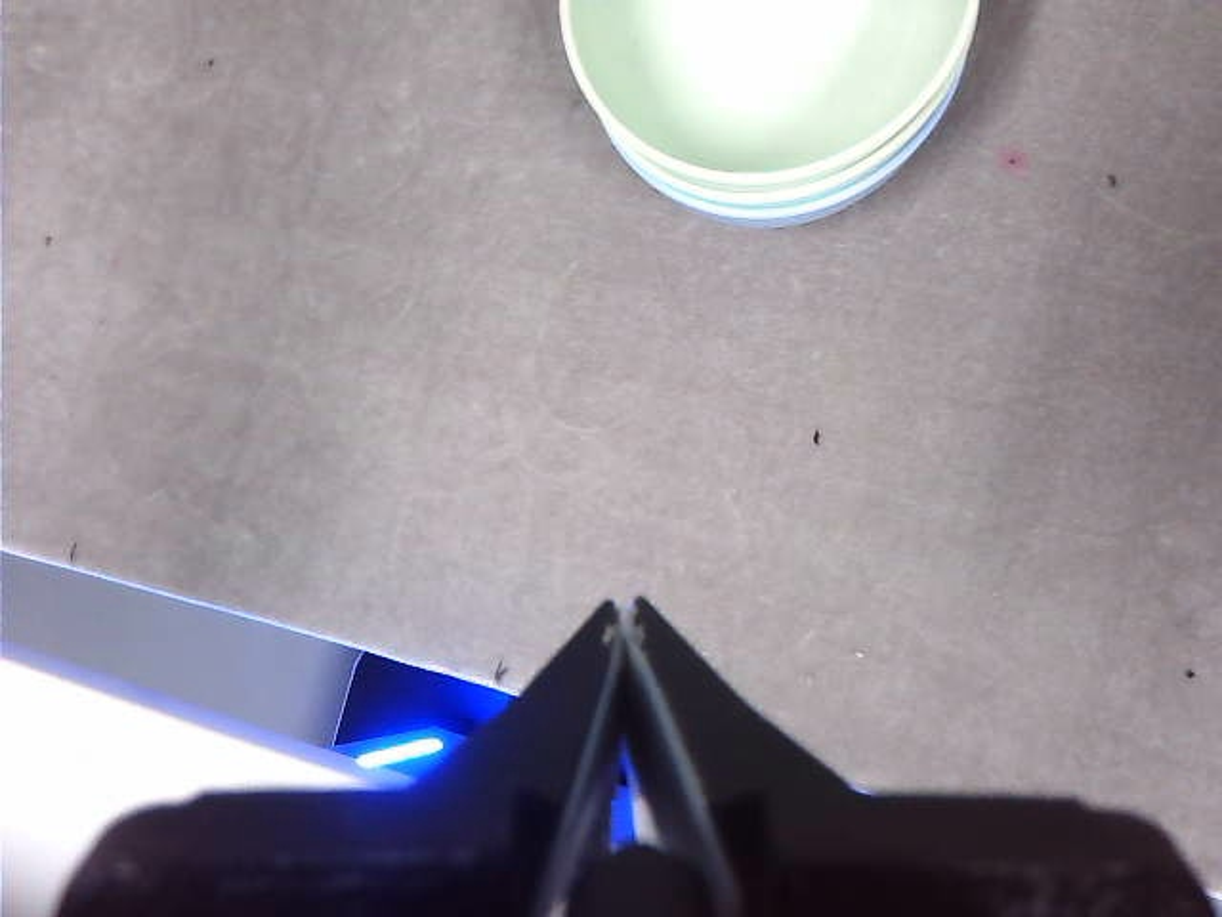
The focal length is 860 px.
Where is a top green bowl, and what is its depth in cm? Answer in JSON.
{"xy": [739, 94], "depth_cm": 36.5}
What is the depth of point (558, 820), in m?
0.075
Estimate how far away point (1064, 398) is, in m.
0.329
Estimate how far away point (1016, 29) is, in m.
0.348
